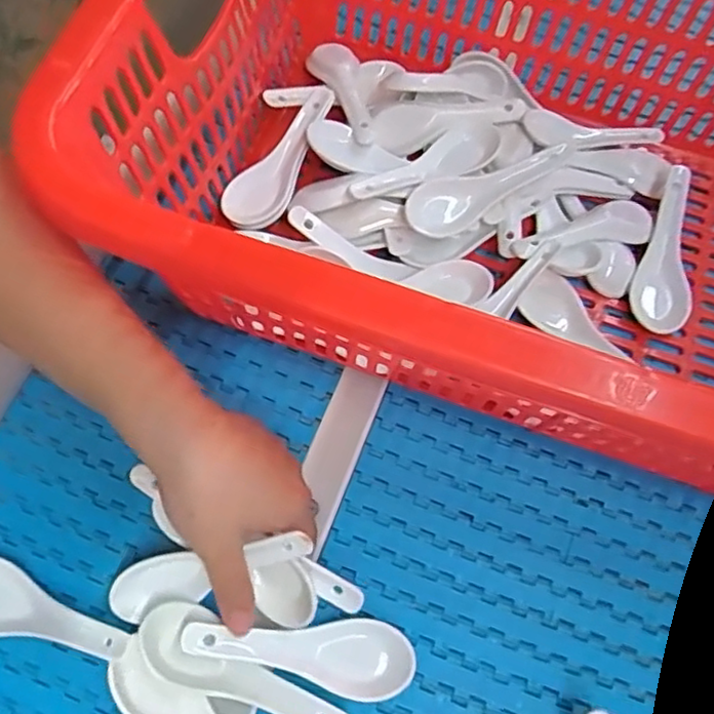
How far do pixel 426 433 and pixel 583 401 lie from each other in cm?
17.7

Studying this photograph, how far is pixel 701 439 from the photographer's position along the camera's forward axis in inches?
10.36

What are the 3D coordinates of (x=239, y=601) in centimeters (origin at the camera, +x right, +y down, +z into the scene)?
(-6.2, 12.8, 34.6)

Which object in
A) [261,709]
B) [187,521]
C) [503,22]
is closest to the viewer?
[187,521]

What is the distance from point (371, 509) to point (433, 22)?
0.385 meters

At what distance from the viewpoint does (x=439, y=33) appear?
55.2 cm

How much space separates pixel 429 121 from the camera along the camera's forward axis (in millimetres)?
497

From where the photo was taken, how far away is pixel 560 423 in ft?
1.292

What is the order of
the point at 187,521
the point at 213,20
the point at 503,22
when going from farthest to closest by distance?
the point at 503,22 > the point at 213,20 > the point at 187,521

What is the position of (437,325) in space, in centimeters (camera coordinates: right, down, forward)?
(3.3, -1.3, 27.1)

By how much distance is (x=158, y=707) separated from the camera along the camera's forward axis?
1.137 ft

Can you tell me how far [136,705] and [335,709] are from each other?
10.5cm

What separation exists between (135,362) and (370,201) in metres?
0.216

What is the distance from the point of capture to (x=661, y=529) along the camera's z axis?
421 millimetres

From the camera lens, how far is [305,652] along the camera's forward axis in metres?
0.370

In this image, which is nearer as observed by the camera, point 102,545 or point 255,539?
point 255,539

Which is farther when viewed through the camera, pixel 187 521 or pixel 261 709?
pixel 261 709

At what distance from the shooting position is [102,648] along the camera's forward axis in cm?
34.7

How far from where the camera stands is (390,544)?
409 mm

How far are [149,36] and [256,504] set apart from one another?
25.5cm

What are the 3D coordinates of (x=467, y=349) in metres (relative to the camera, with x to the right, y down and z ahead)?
(0.044, -0.003, 0.268)

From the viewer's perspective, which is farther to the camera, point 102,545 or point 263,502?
point 102,545

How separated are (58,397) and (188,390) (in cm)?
14.1
